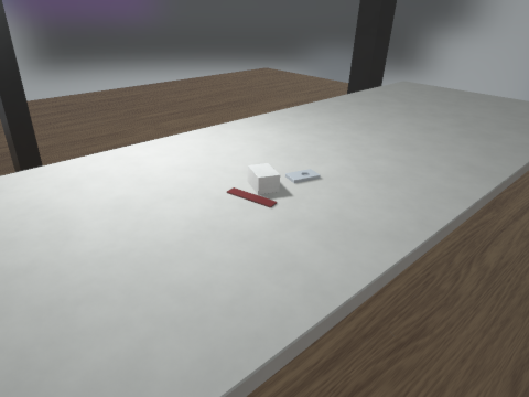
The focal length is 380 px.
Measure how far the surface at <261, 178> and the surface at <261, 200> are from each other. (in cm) 4 cm
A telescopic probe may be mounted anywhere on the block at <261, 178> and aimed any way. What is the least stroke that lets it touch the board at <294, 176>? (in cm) 4 cm
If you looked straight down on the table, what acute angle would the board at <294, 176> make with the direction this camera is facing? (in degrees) 61 degrees
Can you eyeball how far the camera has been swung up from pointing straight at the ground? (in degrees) 62 degrees
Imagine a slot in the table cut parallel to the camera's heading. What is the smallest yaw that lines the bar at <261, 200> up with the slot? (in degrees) 59 degrees
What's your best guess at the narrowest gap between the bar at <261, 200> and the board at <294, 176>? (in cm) 10 cm
